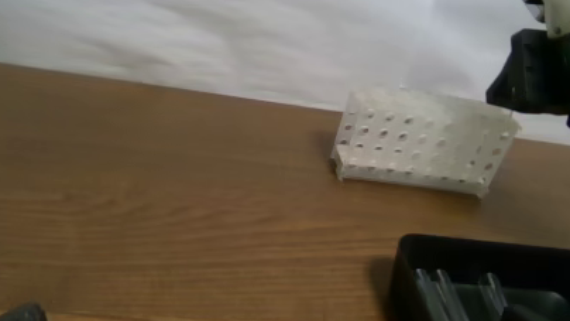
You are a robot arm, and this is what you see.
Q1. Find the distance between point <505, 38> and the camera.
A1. 637mm

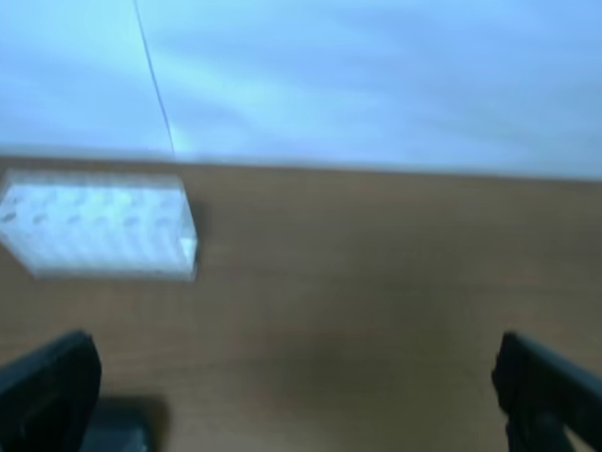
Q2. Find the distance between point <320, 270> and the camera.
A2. 463mm

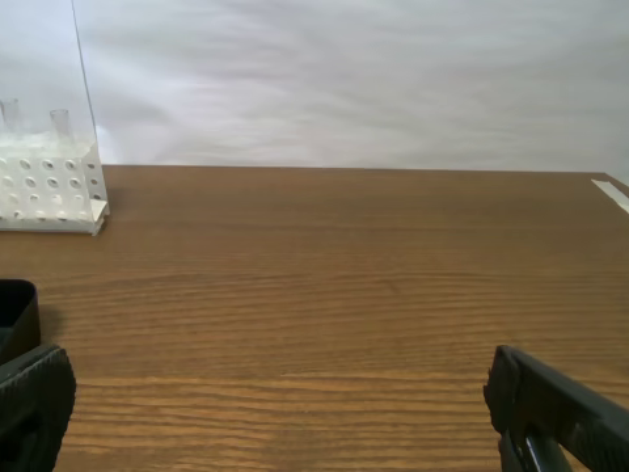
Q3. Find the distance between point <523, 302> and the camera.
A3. 408mm

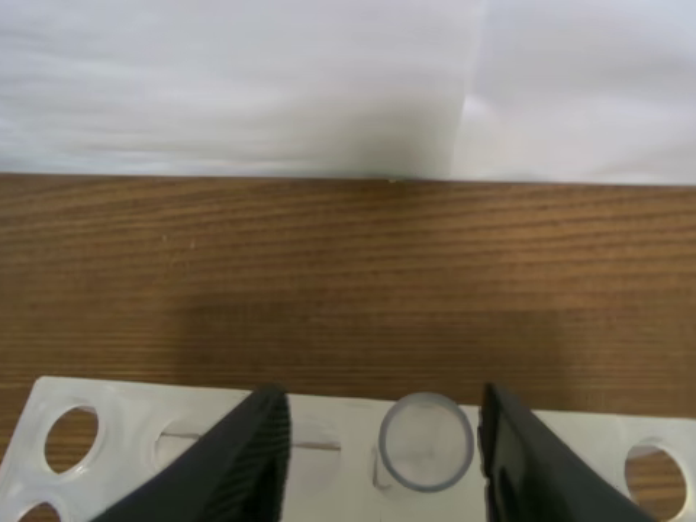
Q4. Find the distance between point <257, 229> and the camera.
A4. 266mm

